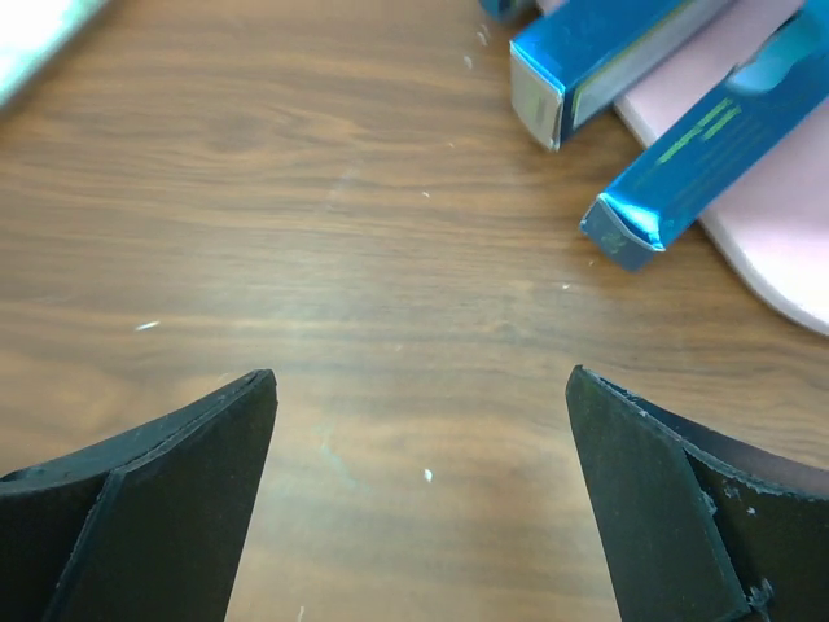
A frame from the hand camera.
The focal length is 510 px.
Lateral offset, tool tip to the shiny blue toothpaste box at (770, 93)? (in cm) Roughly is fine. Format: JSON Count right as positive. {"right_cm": 16}
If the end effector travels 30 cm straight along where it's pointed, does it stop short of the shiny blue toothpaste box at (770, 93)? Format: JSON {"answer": false}
